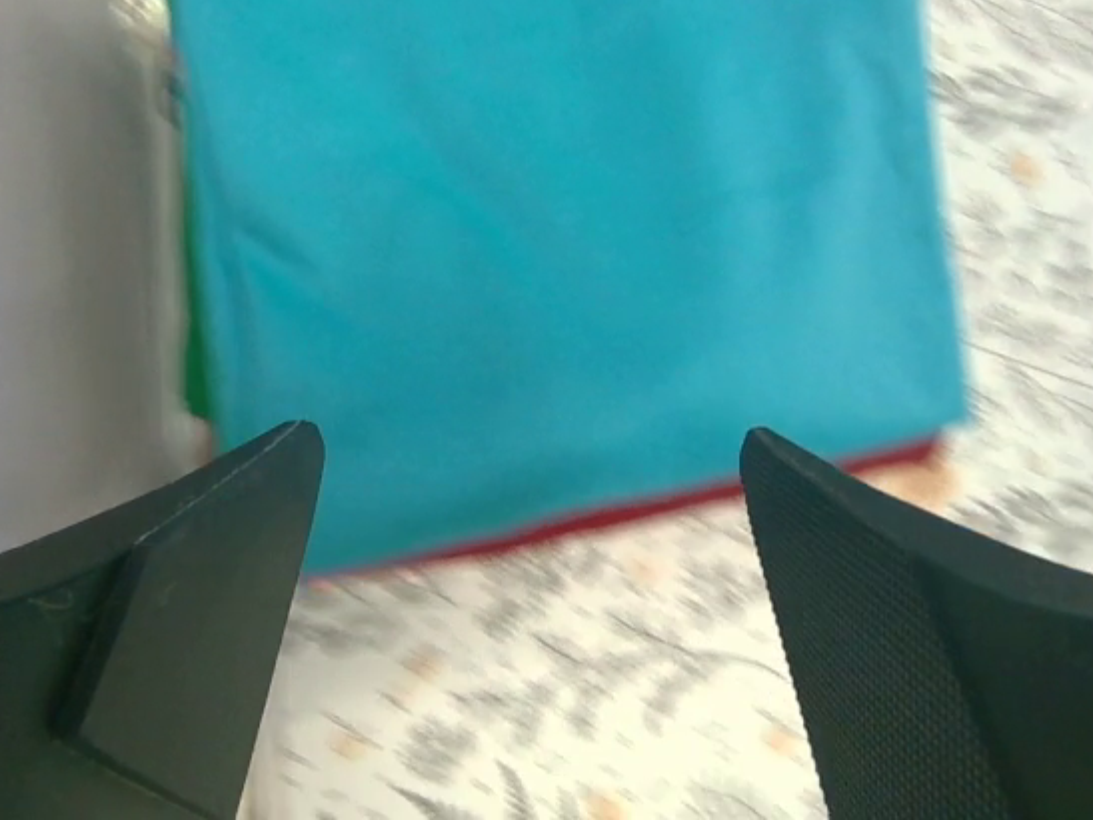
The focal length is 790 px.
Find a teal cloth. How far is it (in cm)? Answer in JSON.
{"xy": [568, 199], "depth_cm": 24.1}
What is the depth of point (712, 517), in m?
0.333
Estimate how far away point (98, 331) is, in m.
0.272
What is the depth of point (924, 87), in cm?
26.2
